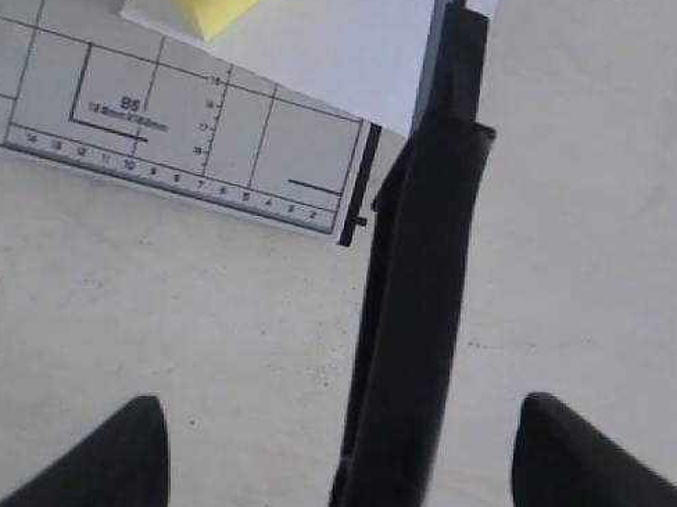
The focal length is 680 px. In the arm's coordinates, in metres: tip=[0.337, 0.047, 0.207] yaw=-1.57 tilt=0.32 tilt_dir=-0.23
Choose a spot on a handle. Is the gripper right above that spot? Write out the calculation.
Handle: pixel (411, 331)
Going straight down, the gripper lands at: (342, 441)
Gap right in the picture ≈ 0.008 m
Gap up in the picture ≈ 0.023 m
Picture right, in the arm's axes = (cos(yaw), sin(yaw)) = (cos(-1.57), sin(-1.57)) = (0.001, -1.000)
Picture up, in the arm's axes = (-sin(yaw), cos(yaw)) = (1.000, 0.001)
Move = gap right · picture right + gap up · picture up = 0.008 · (0.001, -1.000) + 0.023 · (1.000, 0.001) = (0.023, -0.008) m
Target = tip + move = (0.337, 0.047) + (0.023, -0.008) = (0.360, 0.039) m
Length of the move = √(0.023² + (-0.008)²) = 0.024 m
Lined up (within 0.02 m)? 0.024 ≥ 0.02, so no
